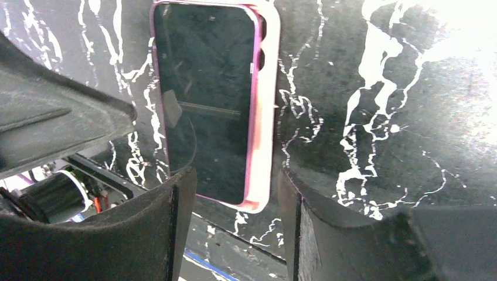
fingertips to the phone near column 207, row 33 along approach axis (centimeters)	7
